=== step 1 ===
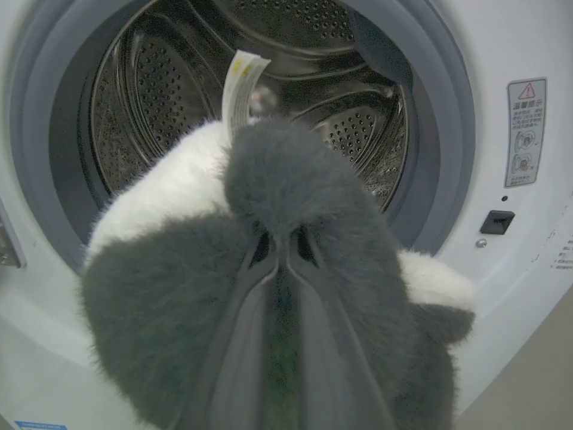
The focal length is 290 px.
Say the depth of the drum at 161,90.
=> 0.509 meters.
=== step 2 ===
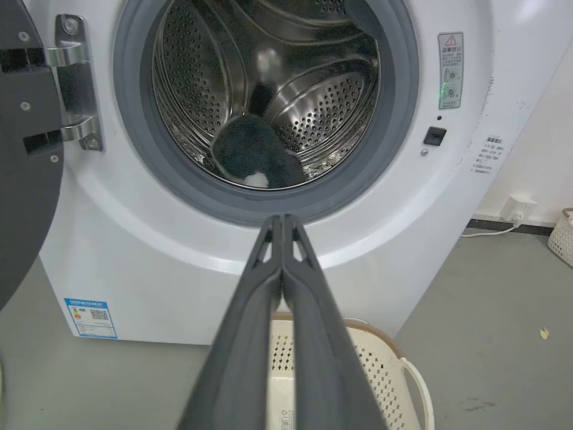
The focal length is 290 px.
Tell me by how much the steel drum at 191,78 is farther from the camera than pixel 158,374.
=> 0.108 meters.
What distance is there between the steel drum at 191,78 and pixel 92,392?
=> 0.628 meters.
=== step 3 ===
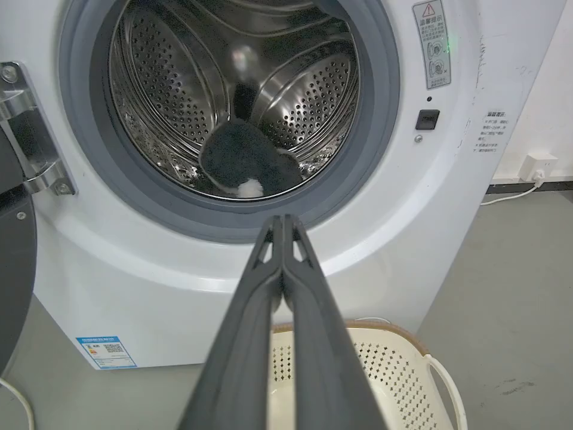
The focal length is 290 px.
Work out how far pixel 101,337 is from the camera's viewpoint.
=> 0.465 meters.
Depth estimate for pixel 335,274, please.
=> 0.421 meters.
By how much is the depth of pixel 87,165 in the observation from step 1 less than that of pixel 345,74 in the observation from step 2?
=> 0.395 meters.
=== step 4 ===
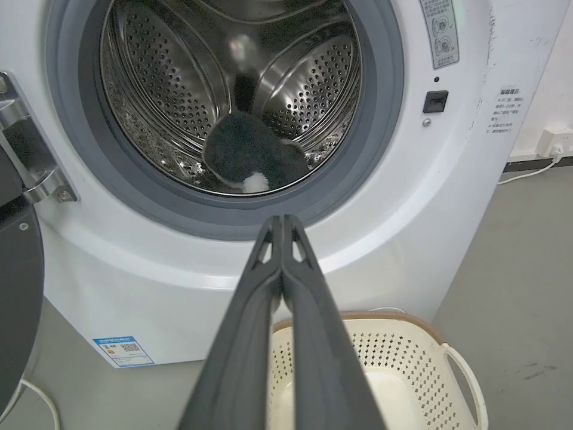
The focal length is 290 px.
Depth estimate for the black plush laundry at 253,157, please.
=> 0.539 meters.
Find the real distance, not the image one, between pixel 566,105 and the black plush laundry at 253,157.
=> 1.016 meters.
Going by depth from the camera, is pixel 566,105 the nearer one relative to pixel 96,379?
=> No.
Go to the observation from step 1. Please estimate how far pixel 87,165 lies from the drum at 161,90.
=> 0.306 meters.
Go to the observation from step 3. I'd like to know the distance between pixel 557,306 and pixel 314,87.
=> 0.778 meters.
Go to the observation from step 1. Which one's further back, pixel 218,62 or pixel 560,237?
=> Pixel 218,62.
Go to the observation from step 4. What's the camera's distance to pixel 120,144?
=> 0.350 meters.
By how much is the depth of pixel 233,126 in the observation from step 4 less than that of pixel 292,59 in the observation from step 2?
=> 0.099 meters.
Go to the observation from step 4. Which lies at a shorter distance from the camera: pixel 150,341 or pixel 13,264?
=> Pixel 13,264.
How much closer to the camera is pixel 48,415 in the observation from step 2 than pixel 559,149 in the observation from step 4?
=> 0.466 meters.
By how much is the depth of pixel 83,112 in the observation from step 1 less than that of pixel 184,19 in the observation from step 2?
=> 0.347 meters.
